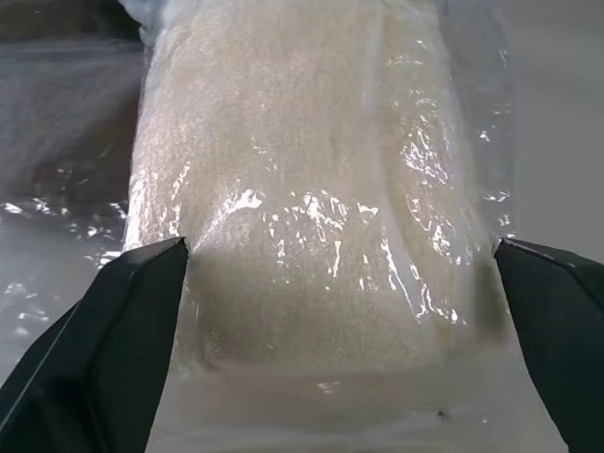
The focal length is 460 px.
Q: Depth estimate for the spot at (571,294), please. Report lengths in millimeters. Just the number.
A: 75
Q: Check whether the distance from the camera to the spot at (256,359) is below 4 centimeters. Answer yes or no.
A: No
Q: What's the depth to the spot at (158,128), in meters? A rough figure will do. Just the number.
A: 0.11
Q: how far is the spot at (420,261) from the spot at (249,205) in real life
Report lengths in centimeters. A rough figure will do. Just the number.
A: 4
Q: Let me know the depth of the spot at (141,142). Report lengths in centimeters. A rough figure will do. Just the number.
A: 11
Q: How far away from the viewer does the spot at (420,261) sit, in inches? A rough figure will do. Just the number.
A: 4
